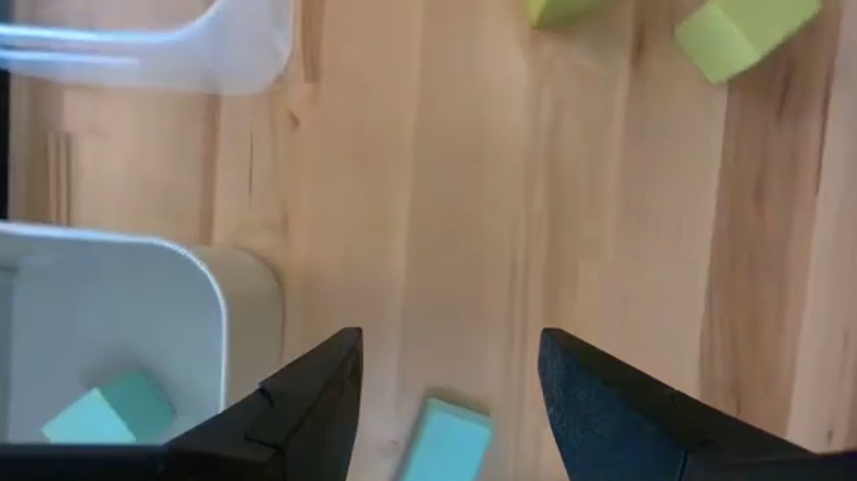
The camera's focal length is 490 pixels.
Q1. Report fingertip-to-pale teal bar range. Give it in millimetres. Answer in JSON.
A1. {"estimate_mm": 115}

Q2. Report fingertip-to-translucent white rectangular bin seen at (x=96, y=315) range. Give it in millimetres. Answer in JSON.
A2. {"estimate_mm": 184}

